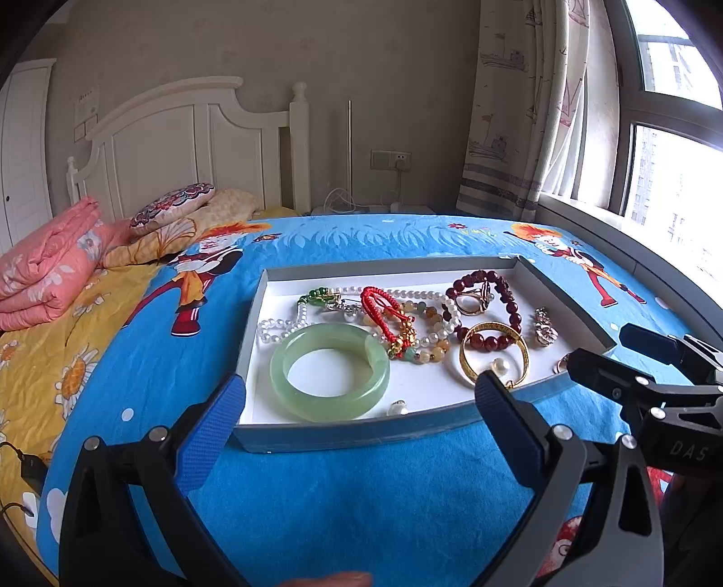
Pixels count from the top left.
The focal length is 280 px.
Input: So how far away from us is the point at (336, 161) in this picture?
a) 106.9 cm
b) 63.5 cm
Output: a
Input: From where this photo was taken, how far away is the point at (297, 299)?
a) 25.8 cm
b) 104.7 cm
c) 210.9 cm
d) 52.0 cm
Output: a
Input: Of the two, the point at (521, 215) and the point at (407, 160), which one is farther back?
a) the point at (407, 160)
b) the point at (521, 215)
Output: a
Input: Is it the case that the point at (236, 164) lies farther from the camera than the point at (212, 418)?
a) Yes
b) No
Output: a
